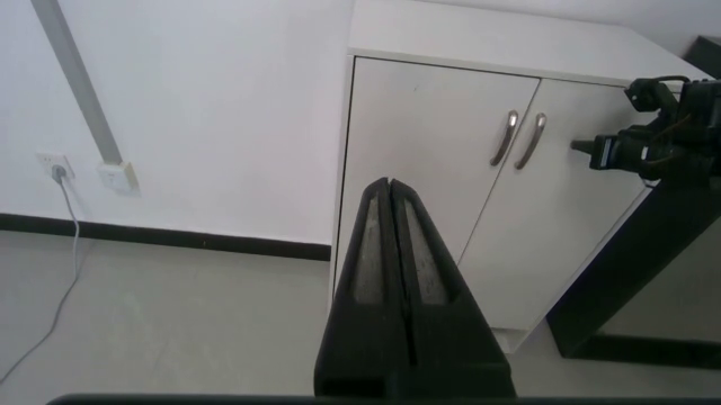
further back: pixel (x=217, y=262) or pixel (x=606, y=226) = pixel (x=217, y=262)
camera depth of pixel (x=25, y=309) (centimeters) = 109.1
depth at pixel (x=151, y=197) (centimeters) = 115.6
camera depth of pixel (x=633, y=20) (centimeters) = 77.4
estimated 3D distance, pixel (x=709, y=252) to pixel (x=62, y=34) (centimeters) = 154.9
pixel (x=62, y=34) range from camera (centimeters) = 81.7
